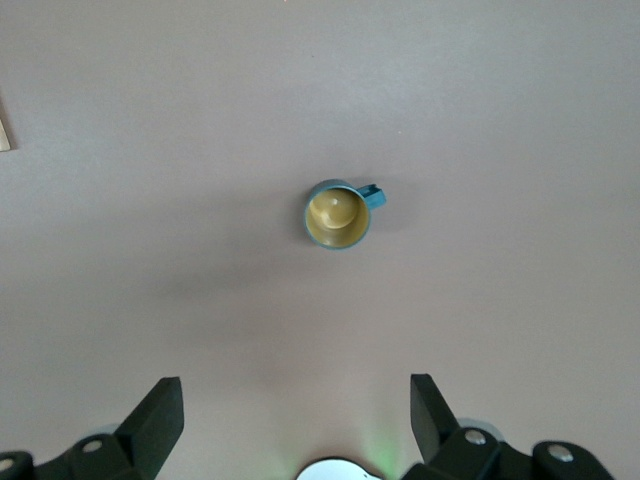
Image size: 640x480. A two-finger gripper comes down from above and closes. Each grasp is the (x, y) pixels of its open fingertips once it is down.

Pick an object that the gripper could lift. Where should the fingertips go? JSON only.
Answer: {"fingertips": [[324, 176], [373, 217]]}

